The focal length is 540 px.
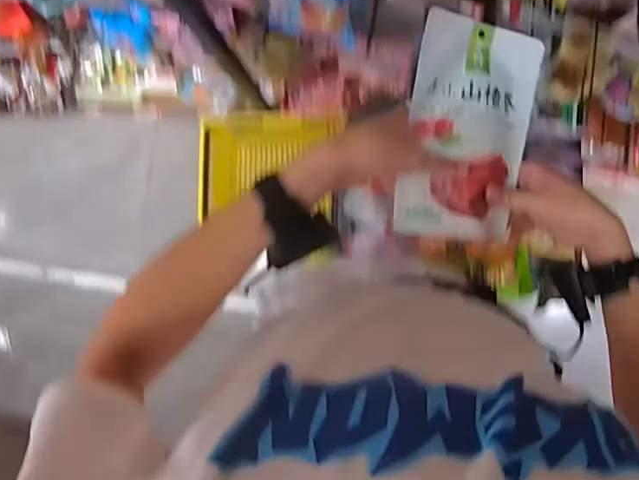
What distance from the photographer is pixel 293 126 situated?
1.393 m

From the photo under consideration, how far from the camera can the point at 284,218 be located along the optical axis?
1.488 ft

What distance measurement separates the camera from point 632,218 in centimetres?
154.6

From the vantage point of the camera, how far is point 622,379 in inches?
17.53

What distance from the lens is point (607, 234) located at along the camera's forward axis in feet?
1.516

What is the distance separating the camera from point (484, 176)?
500mm

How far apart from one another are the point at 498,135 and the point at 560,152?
1.960 feet

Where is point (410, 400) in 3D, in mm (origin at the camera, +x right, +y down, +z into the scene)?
(44, 79, 253)

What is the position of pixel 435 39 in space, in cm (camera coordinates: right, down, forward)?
(10.5, -19.1, 47.2)

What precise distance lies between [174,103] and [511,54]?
3.695ft

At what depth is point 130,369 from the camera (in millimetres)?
373

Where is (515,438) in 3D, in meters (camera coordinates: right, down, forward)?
(0.090, 0.091, 0.222)

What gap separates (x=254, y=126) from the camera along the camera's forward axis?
140.4cm

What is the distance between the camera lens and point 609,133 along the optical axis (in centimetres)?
132.2

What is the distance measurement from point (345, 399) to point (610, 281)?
1.150 feet
